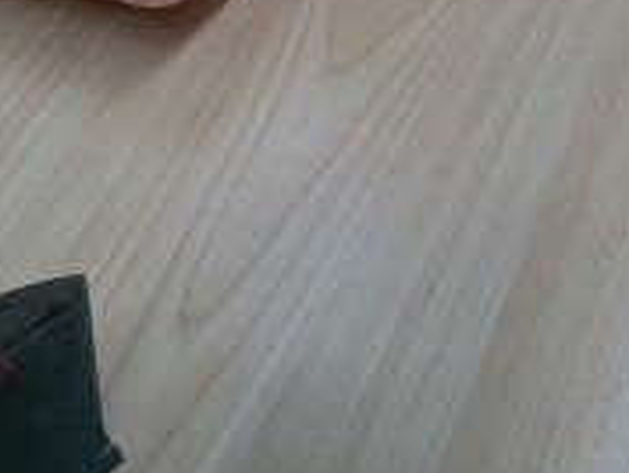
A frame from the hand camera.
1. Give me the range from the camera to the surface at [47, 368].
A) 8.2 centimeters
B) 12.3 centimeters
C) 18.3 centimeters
A
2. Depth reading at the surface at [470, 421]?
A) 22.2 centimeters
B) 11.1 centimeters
B
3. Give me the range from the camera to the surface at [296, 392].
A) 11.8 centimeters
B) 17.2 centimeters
A
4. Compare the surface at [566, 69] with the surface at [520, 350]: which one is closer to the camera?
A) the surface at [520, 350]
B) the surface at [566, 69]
A
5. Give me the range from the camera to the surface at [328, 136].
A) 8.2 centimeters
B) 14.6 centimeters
B
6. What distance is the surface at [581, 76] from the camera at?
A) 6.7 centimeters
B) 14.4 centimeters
B
